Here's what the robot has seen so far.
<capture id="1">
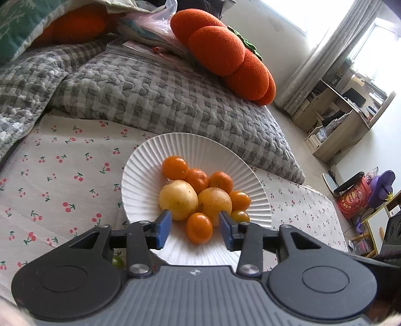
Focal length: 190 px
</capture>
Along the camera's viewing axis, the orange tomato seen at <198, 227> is 198 millimeters out.
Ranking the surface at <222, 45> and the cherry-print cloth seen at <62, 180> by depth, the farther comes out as the surface at <222, 45>.
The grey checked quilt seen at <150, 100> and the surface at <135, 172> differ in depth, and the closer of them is the surface at <135, 172>.
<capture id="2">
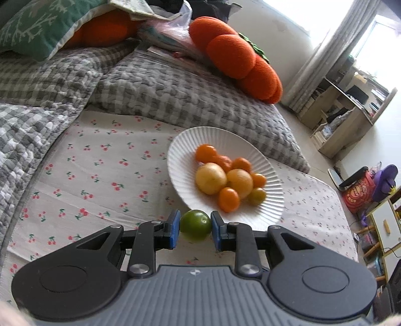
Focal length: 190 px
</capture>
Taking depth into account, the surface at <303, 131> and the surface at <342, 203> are 999 millimeters apart.
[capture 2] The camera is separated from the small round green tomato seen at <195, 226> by 136 millimeters.
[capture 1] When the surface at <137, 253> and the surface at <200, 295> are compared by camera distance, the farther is the surface at <137, 253>.
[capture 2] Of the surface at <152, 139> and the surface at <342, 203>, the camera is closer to the surface at <152, 139>.
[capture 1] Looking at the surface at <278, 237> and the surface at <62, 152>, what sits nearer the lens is the surface at <278, 237>.
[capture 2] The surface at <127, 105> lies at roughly 328 millimeters from the camera.
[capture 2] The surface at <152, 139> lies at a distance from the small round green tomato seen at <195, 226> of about 220 millimeters.
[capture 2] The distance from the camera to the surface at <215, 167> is 273 millimeters.
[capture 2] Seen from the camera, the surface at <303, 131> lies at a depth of 1903 millimeters.
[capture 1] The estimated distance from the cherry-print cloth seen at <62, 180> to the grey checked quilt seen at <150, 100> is 188 millimeters.
